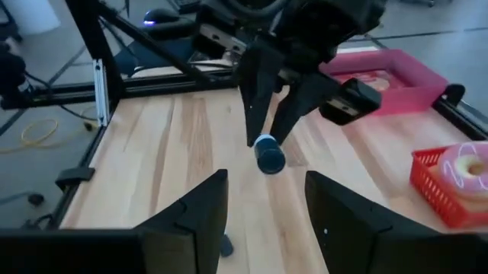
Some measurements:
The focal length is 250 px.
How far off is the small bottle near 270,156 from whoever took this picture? Maybe 158 mm.
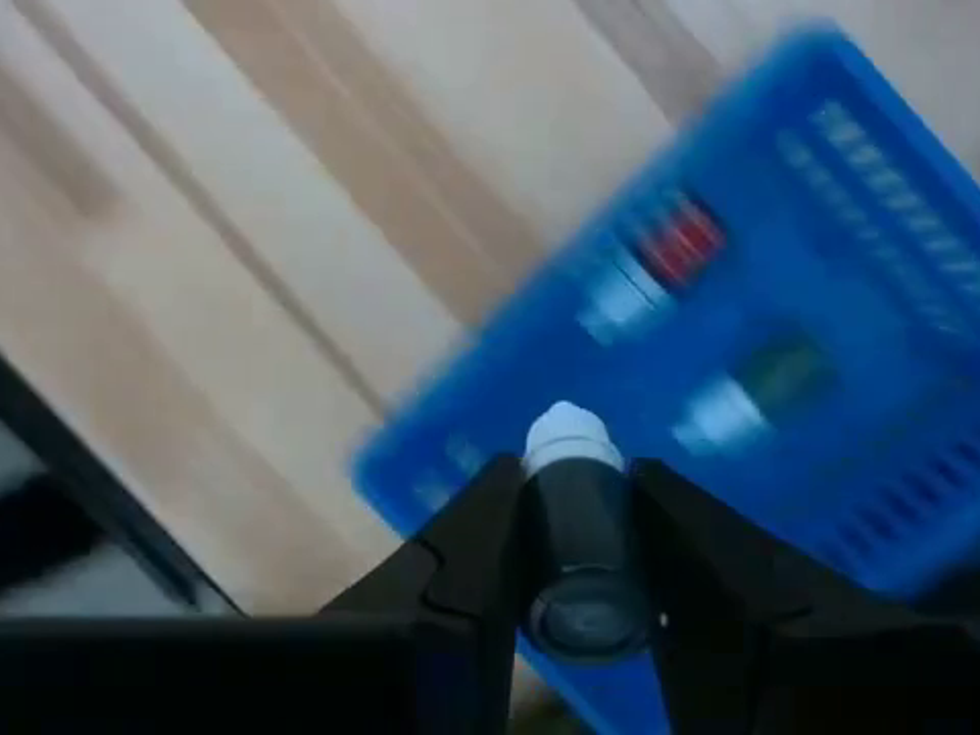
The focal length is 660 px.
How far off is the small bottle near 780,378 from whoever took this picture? Maybe 205 mm.
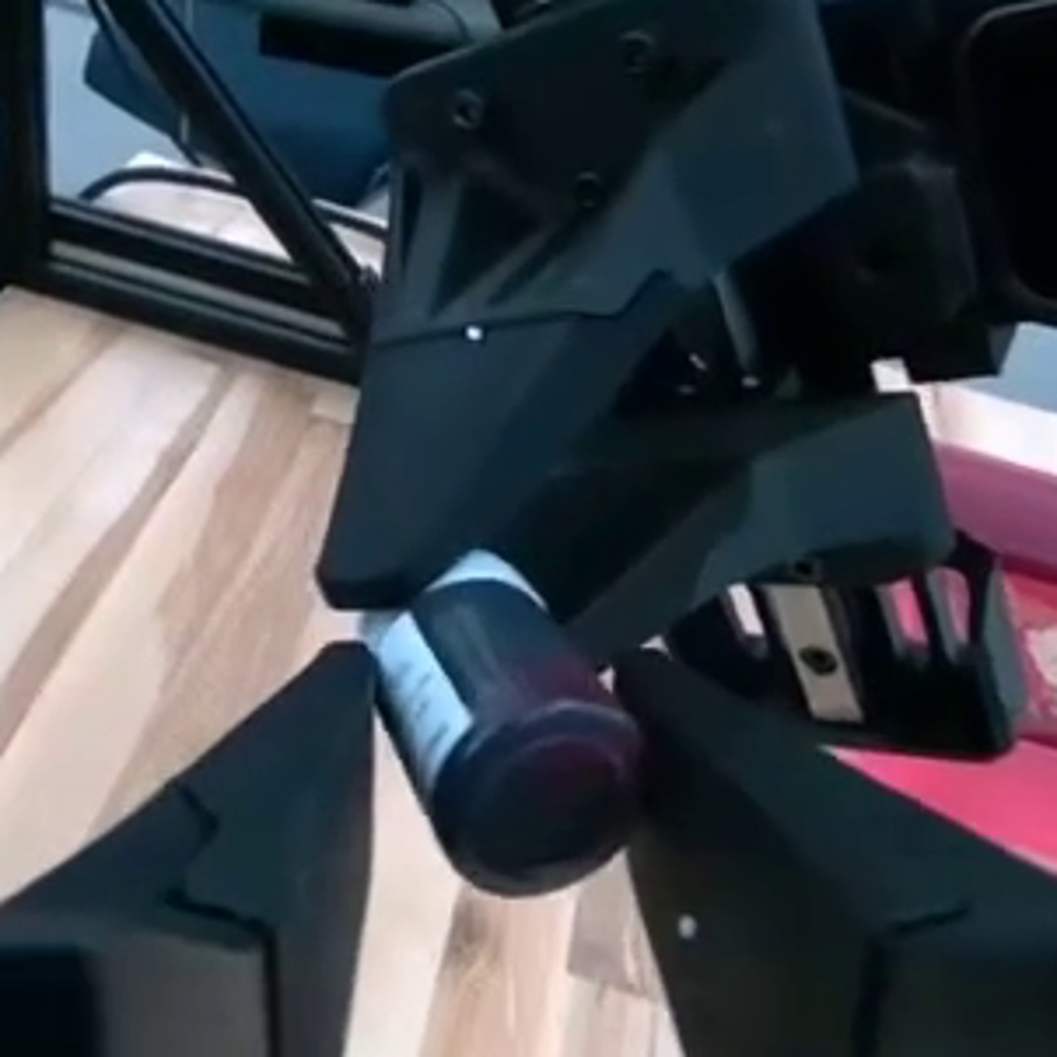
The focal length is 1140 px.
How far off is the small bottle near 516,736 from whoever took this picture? Maybe 89 mm.
